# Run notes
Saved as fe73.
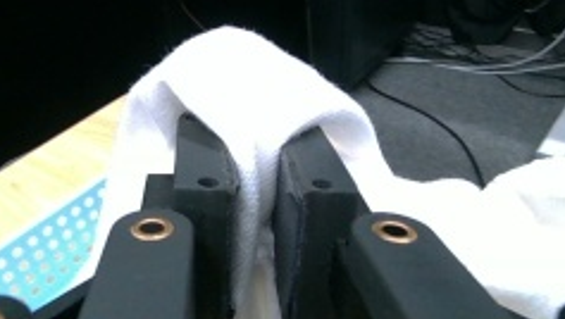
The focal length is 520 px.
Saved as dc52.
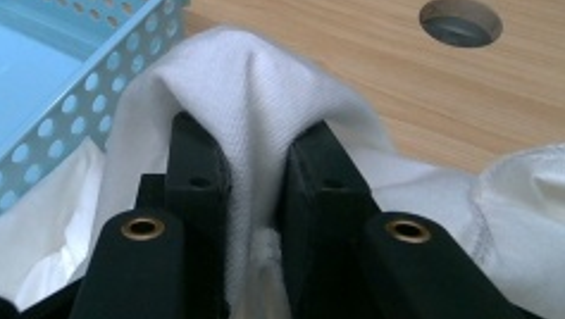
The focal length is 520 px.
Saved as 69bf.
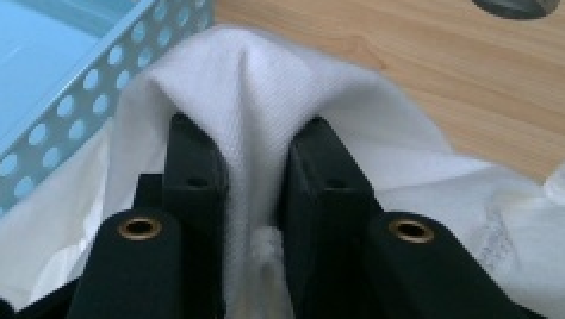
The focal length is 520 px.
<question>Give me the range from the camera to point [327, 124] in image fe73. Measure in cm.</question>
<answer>10.4 centimetres</answer>
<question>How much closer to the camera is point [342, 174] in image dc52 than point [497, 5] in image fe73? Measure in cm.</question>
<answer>186.3 centimetres</answer>
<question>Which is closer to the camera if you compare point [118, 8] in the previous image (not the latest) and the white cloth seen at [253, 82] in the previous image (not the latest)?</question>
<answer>The white cloth seen at [253, 82] in the previous image (not the latest)</answer>
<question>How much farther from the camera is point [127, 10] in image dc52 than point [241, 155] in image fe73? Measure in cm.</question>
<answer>20.8 centimetres</answer>
